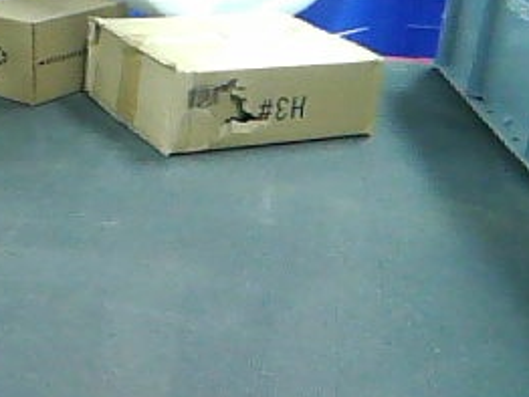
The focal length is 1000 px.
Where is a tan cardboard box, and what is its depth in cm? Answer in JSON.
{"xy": [229, 79], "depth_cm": 96.1}
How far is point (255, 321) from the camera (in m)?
0.69
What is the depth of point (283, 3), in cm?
128.6
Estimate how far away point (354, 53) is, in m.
1.02
